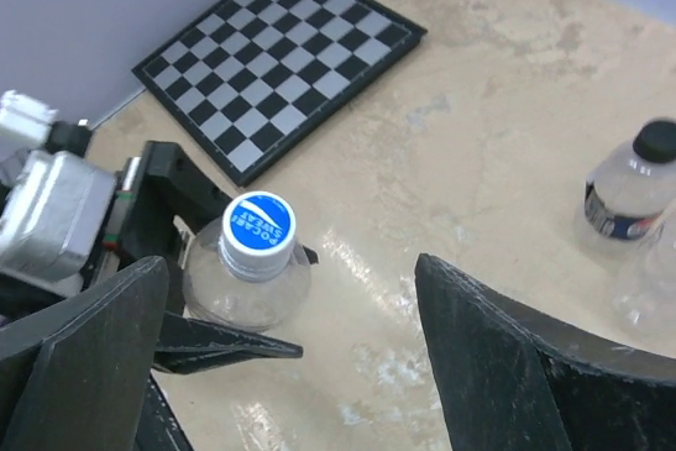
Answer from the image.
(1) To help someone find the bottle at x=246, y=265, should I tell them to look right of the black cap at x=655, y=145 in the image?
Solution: no
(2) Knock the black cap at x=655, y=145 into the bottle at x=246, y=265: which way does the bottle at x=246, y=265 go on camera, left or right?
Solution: left
